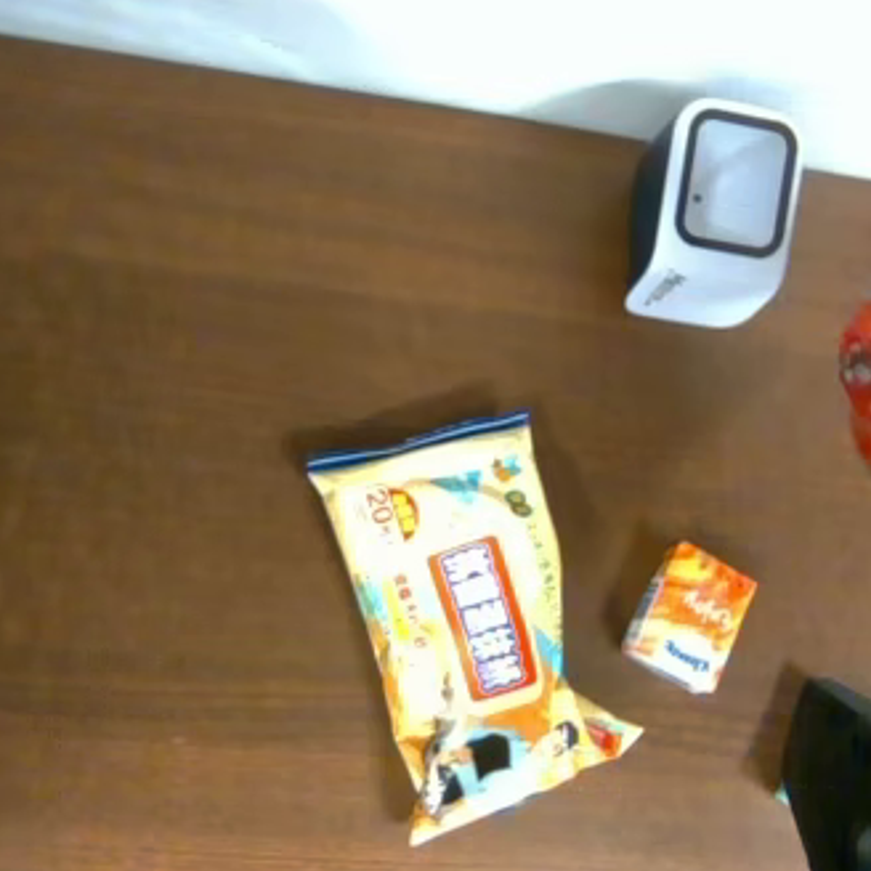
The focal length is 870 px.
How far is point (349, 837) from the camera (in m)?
0.475
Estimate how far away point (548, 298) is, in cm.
58.3
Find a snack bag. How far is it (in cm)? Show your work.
Pixel: (434, 503)
Edge pixels: (427, 436), (528, 794)
Span in the image = √((528 − 427)² + (794 − 436)²) = 372 px
True span ≈ 20.6 cm
Depth = focal length × true span ÷ span in the image = 870 × 20.6 ÷ 372 = 48.2 cm
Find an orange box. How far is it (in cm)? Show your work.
Pixel: (681, 635)
Edge pixels: (664, 674), (721, 563)
Span in the image = √((721 − 664)² + (674 − 563)²) = 125 px
True span ≈ 7.7 cm
Depth = focal length × true span ÷ span in the image = 870 × 7.7 ÷ 125 = 53.6 cm
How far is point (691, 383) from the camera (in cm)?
58.6
